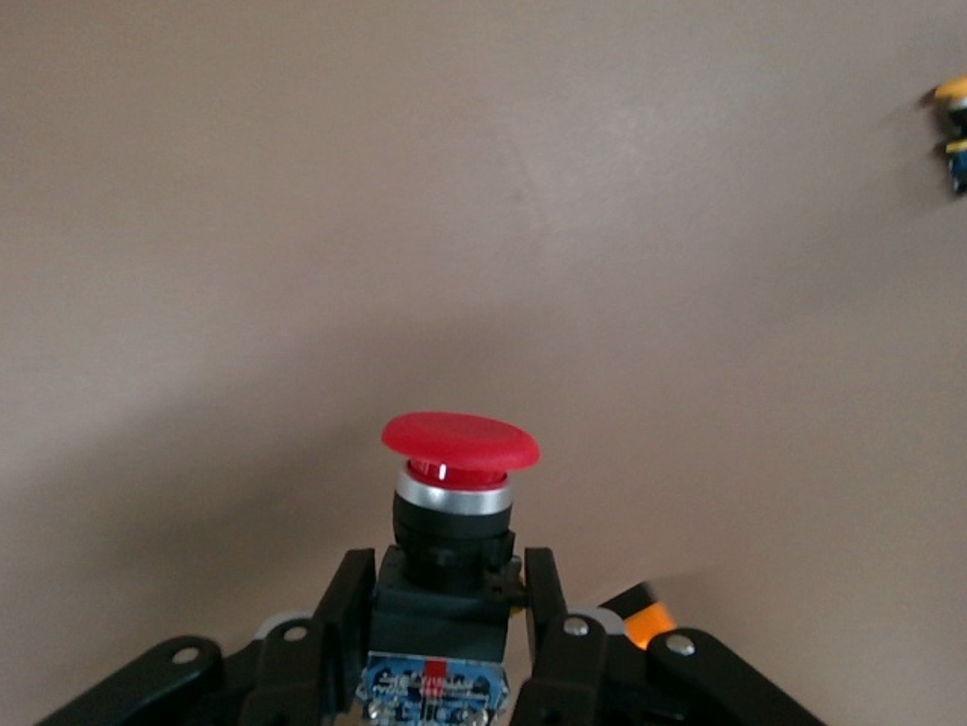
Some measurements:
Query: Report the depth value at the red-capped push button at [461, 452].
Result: Around 0.135 m
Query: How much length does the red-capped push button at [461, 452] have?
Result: Around 0.037 m
